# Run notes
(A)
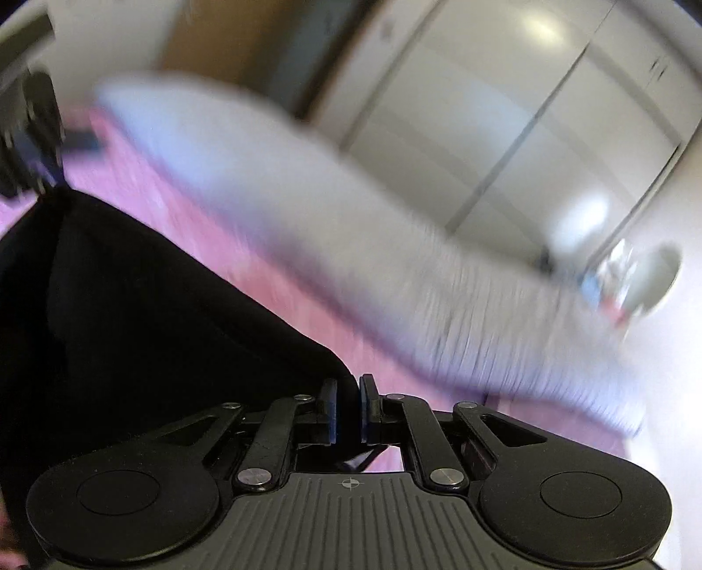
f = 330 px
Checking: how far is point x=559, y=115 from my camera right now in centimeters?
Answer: 139 centimeters
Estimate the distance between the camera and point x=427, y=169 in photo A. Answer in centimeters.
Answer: 190 centimeters
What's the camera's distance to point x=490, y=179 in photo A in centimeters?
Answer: 176 centimeters
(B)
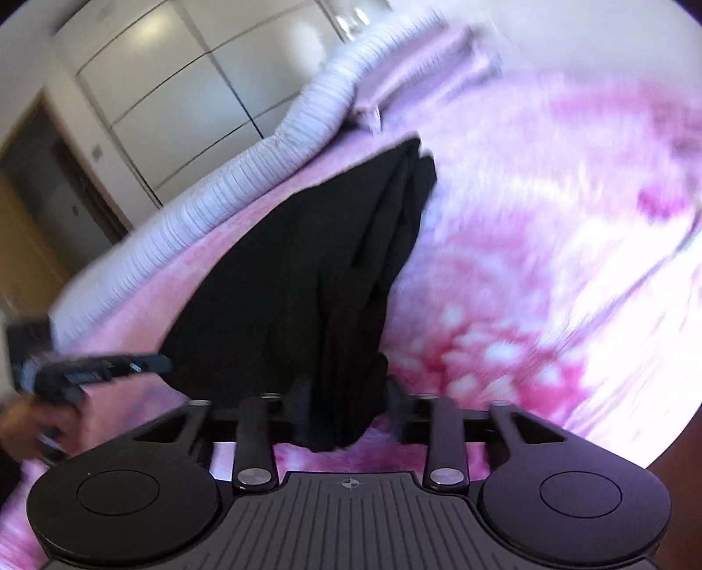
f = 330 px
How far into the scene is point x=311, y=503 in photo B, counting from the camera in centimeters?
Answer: 5 centimeters
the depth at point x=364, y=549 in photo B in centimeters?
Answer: 4 centimeters
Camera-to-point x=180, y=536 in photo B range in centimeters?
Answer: 4 centimeters
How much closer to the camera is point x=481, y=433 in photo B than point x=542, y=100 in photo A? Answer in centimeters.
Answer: 132 centimeters
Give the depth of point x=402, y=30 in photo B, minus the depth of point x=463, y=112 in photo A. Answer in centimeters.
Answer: -115 centimeters
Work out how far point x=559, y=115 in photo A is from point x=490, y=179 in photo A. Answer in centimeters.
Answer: 62 centimeters
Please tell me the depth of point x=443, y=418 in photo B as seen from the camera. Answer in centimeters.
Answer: 8 centimeters
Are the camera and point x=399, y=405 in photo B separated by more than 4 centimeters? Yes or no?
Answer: yes
